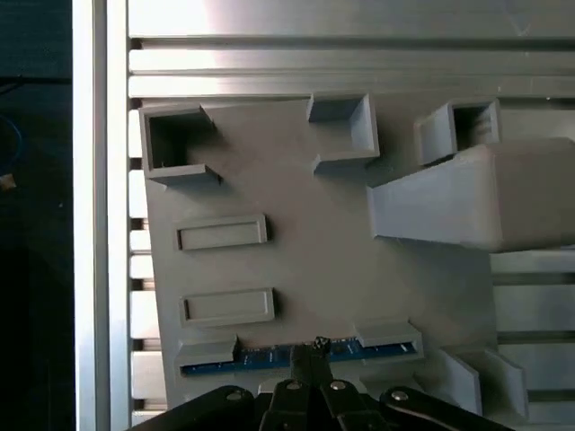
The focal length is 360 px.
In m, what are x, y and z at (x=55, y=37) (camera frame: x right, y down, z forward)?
(-0.705, -0.560, 1.075)

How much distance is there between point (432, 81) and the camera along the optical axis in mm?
236

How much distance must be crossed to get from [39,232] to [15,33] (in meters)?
0.612

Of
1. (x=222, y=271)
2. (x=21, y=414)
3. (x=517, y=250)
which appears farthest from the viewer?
(x=21, y=414)

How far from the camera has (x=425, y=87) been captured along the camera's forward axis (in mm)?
236

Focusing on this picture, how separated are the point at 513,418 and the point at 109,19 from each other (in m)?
0.346

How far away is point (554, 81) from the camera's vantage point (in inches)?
9.38

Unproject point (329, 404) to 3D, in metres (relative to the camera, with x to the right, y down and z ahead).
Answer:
(0.013, 0.055, 0.105)

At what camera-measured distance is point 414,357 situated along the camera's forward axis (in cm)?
20.5

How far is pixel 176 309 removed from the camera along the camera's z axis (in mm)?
227

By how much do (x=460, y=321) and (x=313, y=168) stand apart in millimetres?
138

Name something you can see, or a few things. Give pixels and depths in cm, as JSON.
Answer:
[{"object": "grey fixture plate", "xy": [314, 252], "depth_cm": 22.8}]

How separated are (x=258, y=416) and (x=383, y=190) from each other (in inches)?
5.39

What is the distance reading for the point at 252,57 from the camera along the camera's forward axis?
235mm

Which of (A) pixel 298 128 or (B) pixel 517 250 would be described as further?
(A) pixel 298 128

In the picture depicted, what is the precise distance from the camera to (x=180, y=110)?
7.47 inches

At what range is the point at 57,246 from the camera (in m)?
1.057

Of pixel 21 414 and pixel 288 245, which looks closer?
pixel 288 245
